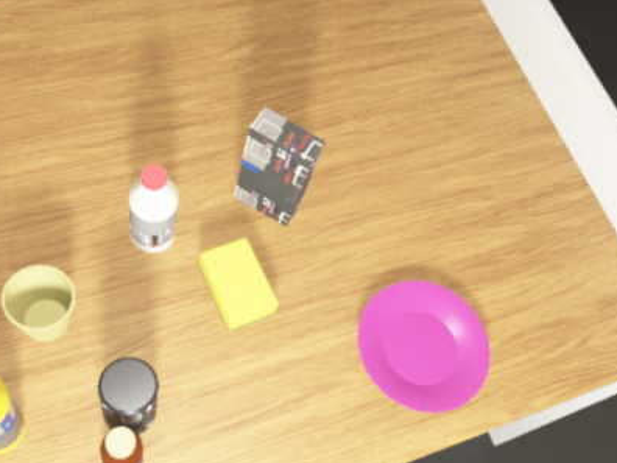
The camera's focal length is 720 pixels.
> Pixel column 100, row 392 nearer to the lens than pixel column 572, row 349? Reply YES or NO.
YES
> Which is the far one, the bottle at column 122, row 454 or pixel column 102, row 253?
pixel column 102, row 253
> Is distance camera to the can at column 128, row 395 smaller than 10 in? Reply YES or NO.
NO
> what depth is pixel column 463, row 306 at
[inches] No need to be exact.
40 in
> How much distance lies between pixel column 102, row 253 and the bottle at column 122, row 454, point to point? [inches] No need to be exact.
13 in
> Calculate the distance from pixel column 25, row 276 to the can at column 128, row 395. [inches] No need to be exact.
8 in
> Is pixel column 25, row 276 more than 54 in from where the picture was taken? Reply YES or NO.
NO
